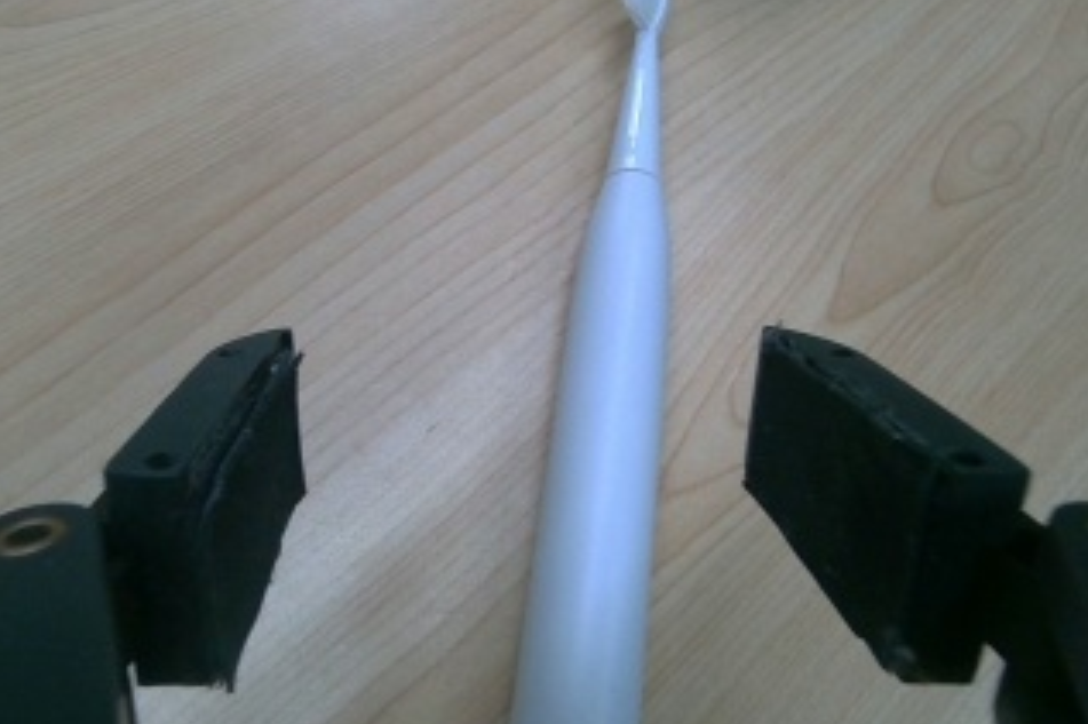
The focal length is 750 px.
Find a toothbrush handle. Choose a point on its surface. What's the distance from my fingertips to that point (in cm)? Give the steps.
Where the fingertips would meet: pixel (513, 386), depth ≈ 11.4 cm
Toothbrush handle: pixel (578, 681), depth ≈ 14.9 cm
Ahead = object depth - fingertip depth = 14.9 - 11.4 = 3.5 cm
Right of the fingertips ≈ 1.6 cm
Down from the fingertips ≈ 6.2 cm
Straight-line distance = √(ahead² + right² + down²) = √(3.5² + 1.6² + 6.2²) = 7.3 cm
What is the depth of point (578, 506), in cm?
16.3
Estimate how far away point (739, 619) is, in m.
0.168
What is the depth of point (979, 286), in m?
0.205
